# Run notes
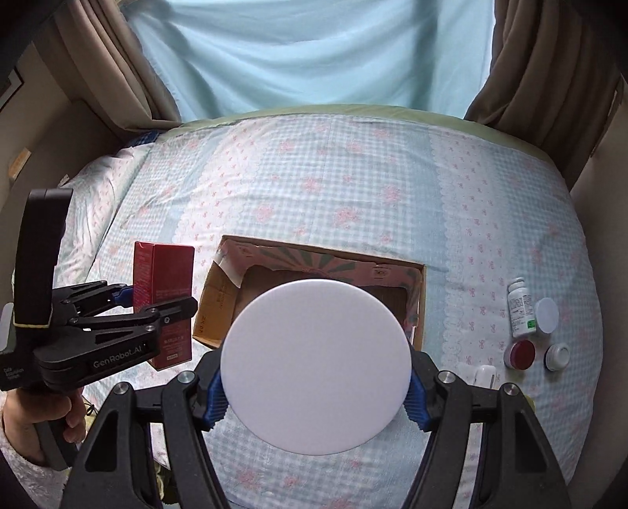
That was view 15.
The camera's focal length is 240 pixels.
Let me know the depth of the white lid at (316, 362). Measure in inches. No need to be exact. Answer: It's roughly 3 in from the lens.
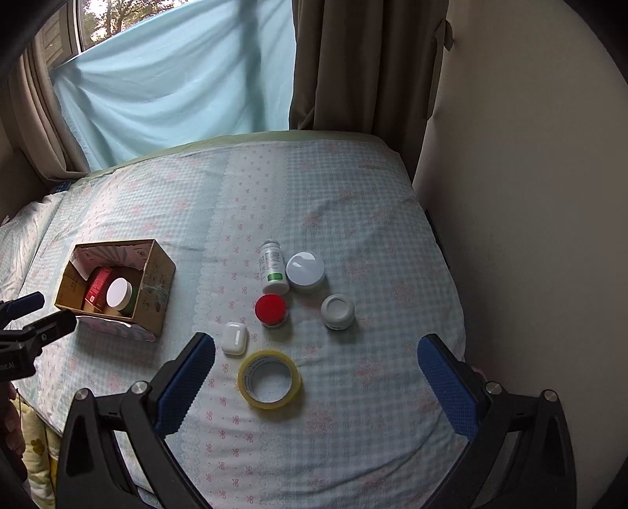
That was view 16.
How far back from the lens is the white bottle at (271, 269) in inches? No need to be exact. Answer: 16 in.
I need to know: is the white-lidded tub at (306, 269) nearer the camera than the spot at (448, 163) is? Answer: yes
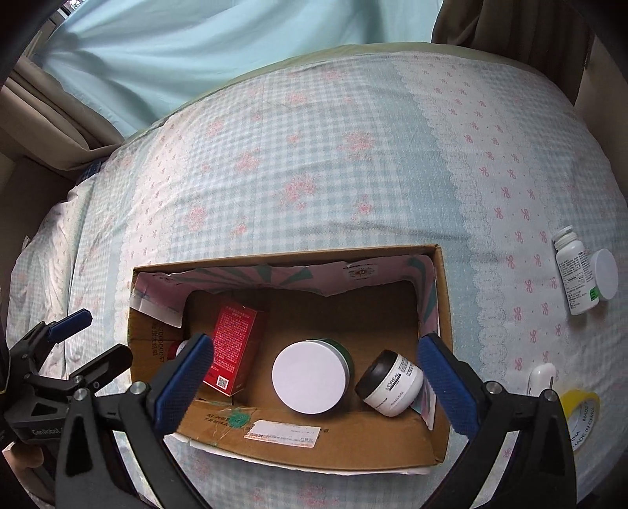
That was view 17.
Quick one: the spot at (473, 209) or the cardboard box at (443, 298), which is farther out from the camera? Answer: The farther one is the spot at (473, 209).
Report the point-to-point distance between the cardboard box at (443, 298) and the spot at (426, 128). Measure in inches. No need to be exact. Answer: ~10 in
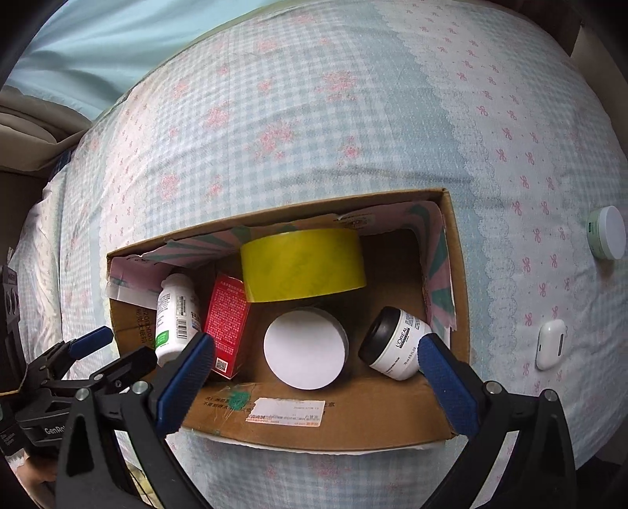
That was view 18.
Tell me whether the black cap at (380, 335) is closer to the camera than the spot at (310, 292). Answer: no
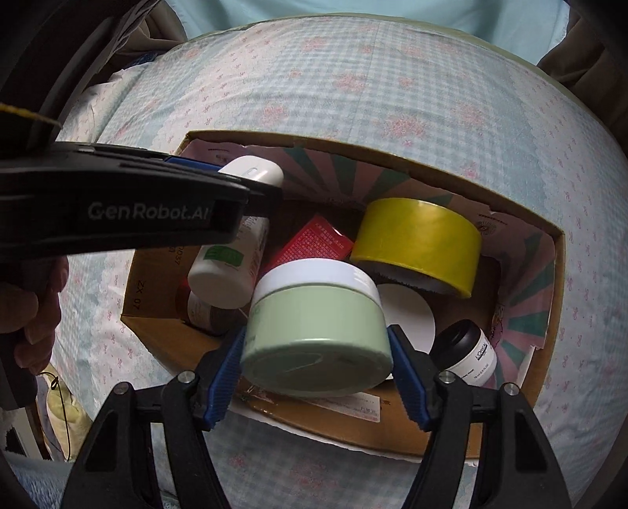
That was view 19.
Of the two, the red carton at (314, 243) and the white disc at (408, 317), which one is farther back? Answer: I think the red carton.
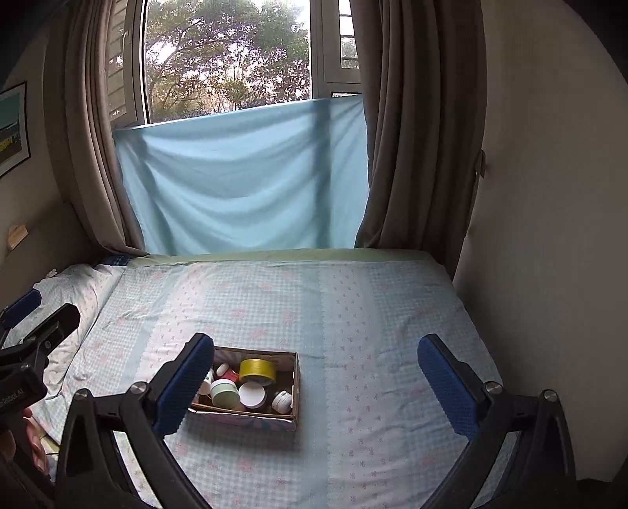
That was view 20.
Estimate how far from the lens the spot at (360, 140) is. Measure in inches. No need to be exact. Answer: Roughly 36 in from the viewpoint.
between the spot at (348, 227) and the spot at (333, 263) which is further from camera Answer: The spot at (348, 227) is the more distant one.
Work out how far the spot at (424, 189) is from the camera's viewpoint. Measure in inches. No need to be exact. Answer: Estimated at 33 in.
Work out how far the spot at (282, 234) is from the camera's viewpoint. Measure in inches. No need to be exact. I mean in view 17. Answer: About 11 in from the camera.
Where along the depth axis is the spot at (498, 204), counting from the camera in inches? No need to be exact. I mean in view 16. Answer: Roughly 17 in.
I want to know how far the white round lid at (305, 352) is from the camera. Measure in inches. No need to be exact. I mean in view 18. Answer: I'd say 7 in.
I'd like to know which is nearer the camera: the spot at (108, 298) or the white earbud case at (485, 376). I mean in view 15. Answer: The spot at (108, 298).
